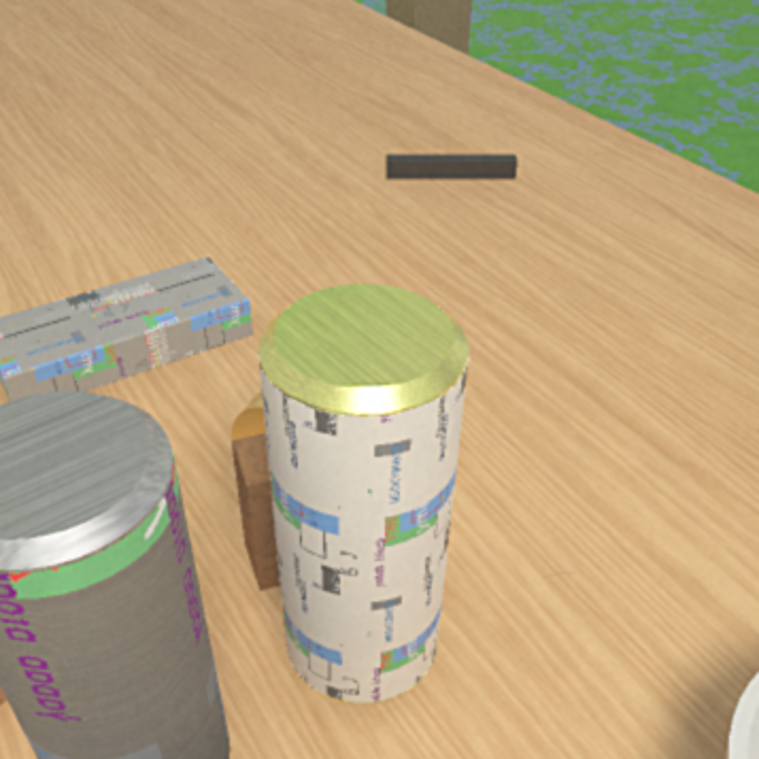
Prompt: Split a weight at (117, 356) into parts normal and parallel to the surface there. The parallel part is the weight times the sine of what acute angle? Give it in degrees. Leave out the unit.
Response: 89

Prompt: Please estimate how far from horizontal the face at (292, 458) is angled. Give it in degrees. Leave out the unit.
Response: 90

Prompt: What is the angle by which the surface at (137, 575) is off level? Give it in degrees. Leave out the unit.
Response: 90

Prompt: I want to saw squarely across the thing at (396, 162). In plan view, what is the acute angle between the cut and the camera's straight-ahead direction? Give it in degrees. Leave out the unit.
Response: 1

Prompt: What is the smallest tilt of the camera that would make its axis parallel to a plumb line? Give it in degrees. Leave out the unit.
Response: 52

